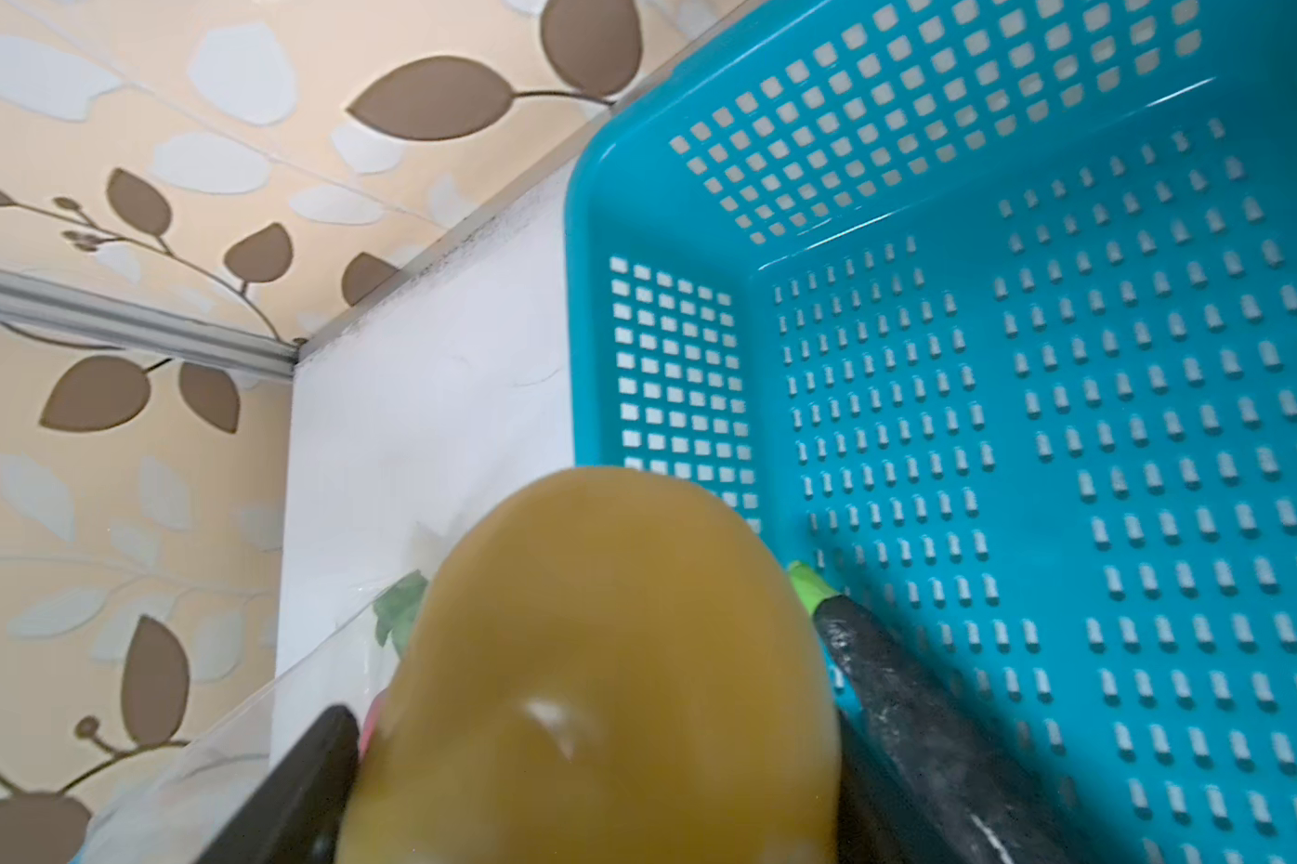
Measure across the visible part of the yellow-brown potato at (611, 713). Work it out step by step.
Actual size ~ 5.2 cm
Opposite edges: (382, 713), (833, 713)
Size in the image = 833 - 382 = 451 px
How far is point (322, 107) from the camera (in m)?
0.438
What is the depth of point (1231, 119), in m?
0.213
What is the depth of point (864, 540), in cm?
26.7
